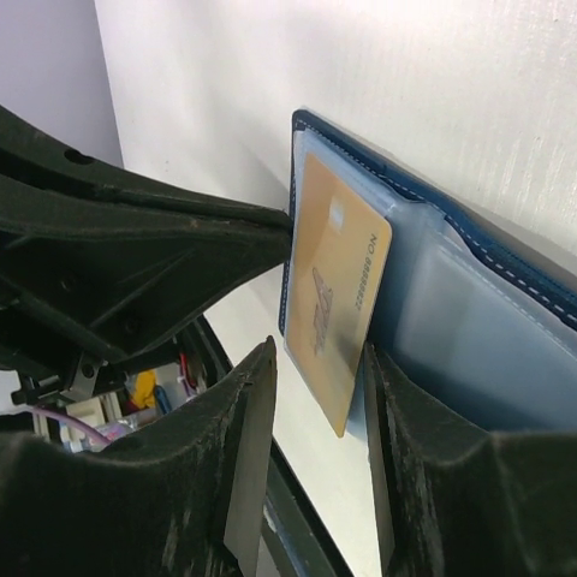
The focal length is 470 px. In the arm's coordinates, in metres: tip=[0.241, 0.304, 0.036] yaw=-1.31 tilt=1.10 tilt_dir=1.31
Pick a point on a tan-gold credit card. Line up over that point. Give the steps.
Tan-gold credit card: at (341, 235)
Going straight down, the gripper lands at: (343, 346)
Gap right in the image ≈ -0.002 m
Gap up in the image ≈ 0.037 m
Image right, in the arm's axes = (cos(yaw), sin(yaw)) = (cos(-1.31), sin(-1.31)) = (0.258, -0.966)
Image up, in the arm's axes = (-sin(yaw), cos(yaw)) = (0.966, 0.258)
Move = gap right · image right + gap up · image up = -0.002 · (0.258, -0.966) + 0.037 · (0.966, 0.258) = (0.035, 0.011) m
New position = tip + move = (0.241, 0.304) + (0.035, 0.011) = (0.276, 0.315) m
Distance to move = √(0.035² + 0.011²) = 0.037 m
Lined up to begin with (within 0.02 m)? 0.037 ≥ 0.02, so no
